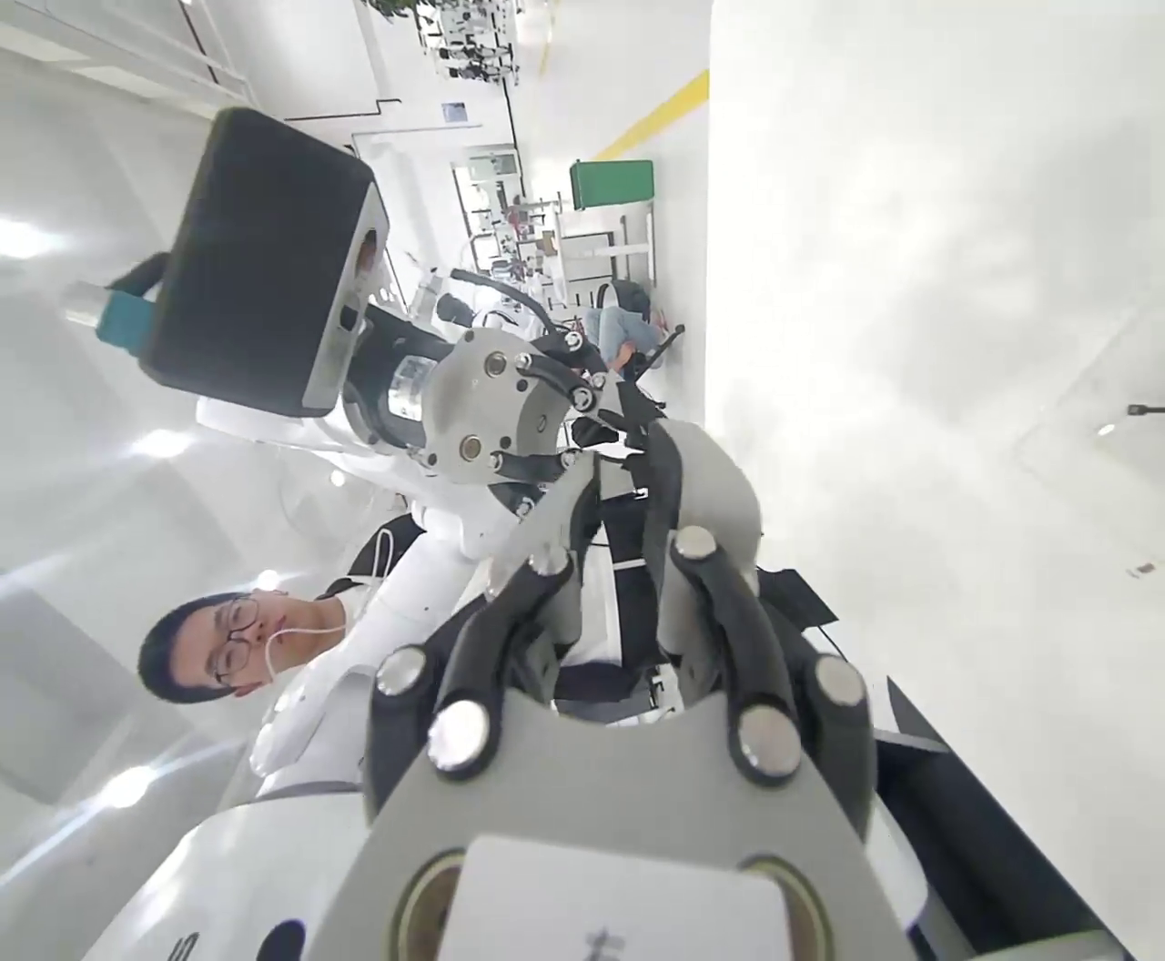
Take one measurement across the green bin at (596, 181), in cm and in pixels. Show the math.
Physical size ≈ 51.4 cm
Opposite edges: (571, 186), (653, 181)
Apparent size = √((653 - 571)² + (186 - 181)²) = 82 px
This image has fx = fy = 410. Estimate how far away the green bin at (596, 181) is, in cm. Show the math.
Distance = focal length × physical size / apparent size = 410 × 51.4 / 82 = 257.0 cm
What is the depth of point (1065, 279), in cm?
19.0
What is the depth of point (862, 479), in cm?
33.6
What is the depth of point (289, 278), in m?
0.09
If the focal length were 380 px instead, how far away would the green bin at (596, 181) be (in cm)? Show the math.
Distance = focal length × physical size / apparent size = 380 × 51.4 / 82 = 238.2 cm
